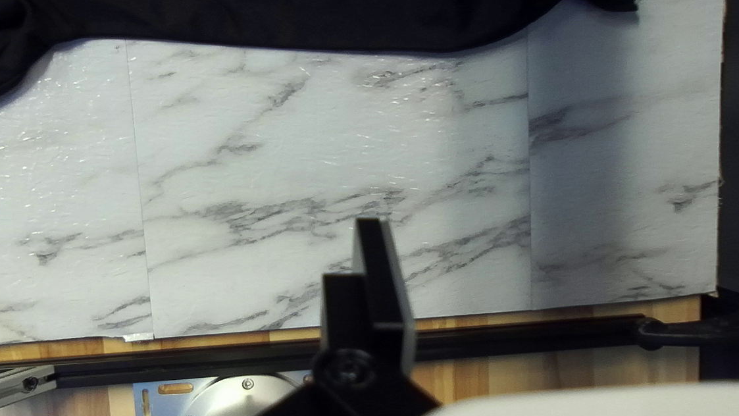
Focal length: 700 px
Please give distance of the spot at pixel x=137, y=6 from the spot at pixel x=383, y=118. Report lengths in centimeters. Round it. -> around 20 cm
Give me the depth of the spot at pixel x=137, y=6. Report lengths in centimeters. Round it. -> around 50 cm
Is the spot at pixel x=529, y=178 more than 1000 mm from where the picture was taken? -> no
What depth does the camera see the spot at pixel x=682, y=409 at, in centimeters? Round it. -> around 8 cm
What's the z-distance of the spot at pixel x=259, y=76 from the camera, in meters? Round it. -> around 0.53 m
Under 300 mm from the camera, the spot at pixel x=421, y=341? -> no
